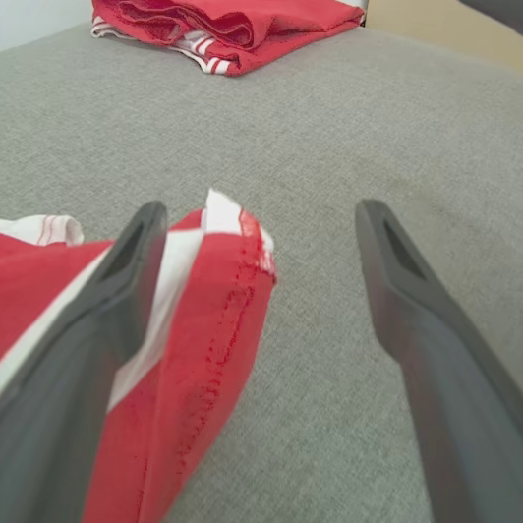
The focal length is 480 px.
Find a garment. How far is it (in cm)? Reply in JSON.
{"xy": [235, 25], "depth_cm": 36.3}
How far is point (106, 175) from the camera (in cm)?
25.3
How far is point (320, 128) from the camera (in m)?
0.315
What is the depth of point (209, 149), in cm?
28.3
